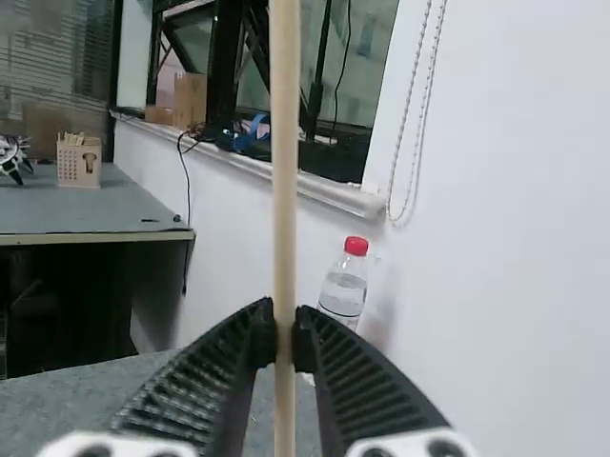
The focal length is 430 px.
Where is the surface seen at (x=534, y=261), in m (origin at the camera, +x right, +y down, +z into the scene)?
(0.245, 0.039, 0.457)

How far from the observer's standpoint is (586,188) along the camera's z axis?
417 mm

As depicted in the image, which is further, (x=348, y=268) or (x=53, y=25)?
(x=53, y=25)

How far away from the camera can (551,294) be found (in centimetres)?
44.5

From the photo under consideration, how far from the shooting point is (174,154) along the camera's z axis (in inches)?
49.45

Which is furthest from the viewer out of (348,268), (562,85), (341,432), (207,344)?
(348,268)

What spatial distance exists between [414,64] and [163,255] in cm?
100.4

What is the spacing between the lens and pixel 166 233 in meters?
1.17

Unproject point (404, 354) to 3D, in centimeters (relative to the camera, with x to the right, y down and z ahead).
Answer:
(14.3, 17.9, 59.5)

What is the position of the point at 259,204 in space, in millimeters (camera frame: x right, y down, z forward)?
(-84, -41, 888)

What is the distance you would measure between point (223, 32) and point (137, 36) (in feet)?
3.25

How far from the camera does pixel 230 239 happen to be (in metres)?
0.99

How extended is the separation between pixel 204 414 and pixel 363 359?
3.6 centimetres

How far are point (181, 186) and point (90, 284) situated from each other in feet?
2.31

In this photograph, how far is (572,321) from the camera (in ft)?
1.41

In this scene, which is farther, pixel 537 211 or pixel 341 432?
pixel 537 211

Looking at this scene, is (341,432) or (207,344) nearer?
(341,432)

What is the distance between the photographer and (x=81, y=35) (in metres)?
1.84

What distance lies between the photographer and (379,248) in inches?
24.61

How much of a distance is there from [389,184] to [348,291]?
16.2 cm

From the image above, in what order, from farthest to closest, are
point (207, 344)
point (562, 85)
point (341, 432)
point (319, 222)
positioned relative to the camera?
point (319, 222) > point (562, 85) > point (207, 344) > point (341, 432)

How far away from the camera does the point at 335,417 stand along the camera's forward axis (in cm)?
8.3

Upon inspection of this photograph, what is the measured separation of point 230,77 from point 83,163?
2.391 ft
